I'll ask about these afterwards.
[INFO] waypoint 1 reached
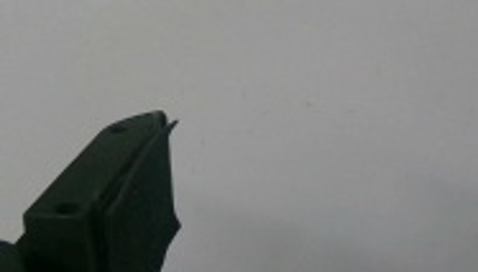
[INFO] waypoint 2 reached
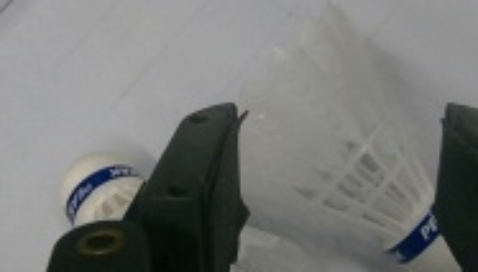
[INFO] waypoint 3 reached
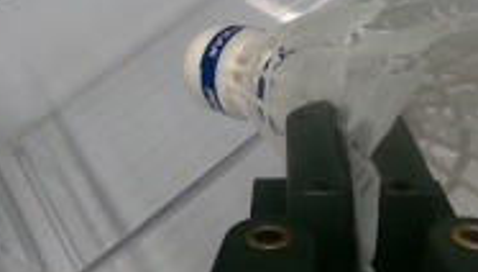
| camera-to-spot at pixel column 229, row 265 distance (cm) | 6.8 |
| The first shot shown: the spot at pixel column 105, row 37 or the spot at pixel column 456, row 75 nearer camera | spot at pixel column 456, row 75 |
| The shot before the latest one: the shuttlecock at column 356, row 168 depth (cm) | 13.9 |
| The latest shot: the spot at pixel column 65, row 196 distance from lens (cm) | 29.0 |
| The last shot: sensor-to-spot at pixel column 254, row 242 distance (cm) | 7.2 |
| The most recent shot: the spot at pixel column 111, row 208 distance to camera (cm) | 27.6 |
